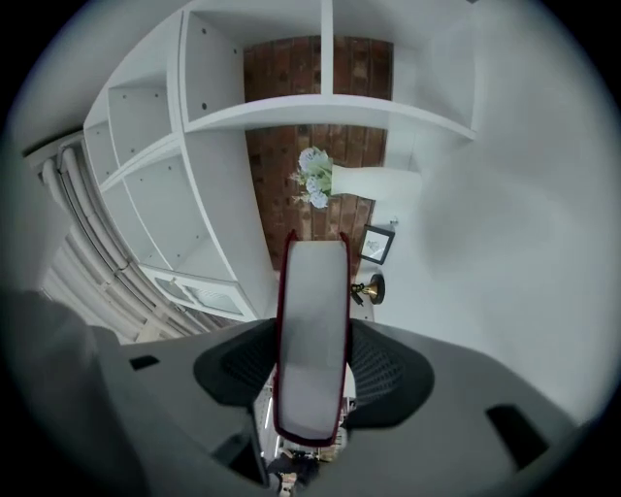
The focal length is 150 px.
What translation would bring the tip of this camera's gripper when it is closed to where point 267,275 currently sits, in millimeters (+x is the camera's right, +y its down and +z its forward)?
(-210, 73, 567)

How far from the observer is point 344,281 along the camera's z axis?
0.097m

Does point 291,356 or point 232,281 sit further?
point 232,281

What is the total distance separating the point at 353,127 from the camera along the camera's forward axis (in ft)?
1.237

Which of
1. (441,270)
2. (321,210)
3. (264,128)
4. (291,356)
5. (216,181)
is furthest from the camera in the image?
(321,210)

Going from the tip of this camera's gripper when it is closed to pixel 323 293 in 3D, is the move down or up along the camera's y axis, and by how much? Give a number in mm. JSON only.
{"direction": "up", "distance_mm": 23}

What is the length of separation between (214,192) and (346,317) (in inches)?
14.51

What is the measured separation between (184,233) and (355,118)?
0.710 m

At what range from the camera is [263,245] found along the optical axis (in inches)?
24.10

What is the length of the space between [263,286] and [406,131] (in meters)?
0.754

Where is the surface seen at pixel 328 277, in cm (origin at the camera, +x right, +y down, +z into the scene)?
(1.1, 1.9, 9.8)

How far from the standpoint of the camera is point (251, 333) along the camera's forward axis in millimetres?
71

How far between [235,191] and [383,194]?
0.406 metres

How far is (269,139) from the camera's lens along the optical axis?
0.421 m

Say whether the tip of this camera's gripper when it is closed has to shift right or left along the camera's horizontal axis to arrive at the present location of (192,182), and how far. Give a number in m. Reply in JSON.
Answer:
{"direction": "left", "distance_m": 0.234}

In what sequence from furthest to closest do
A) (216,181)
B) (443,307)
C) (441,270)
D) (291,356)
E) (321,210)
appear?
(321,210)
(216,181)
(441,270)
(443,307)
(291,356)

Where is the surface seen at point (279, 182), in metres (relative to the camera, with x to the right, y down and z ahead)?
(-0.125, -0.249, 0.520)

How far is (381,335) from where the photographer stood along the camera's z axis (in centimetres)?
6.7

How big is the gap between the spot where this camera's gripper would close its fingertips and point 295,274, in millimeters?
36

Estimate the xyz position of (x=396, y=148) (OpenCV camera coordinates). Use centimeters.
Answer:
(23.8, -28.7, 33.5)

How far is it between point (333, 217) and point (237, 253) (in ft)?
1.275

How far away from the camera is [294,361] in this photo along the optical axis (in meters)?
0.082

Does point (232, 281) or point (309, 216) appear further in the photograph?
point (309, 216)

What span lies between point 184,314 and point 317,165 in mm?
2056

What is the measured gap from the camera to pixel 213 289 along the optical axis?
1.451 feet

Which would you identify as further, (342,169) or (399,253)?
(399,253)

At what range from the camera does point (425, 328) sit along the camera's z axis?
0.269 m
